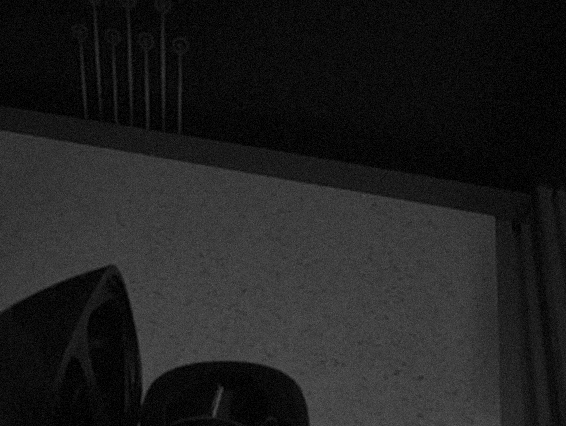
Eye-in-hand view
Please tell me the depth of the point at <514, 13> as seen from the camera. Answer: 63.6 centimeters
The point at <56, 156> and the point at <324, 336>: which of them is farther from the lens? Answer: the point at <56, 156>
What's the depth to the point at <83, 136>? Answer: 75.0 centimeters
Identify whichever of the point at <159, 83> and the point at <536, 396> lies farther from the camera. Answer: the point at <159, 83>
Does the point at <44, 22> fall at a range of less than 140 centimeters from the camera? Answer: yes
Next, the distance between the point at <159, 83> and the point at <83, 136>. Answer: 10.0 centimeters
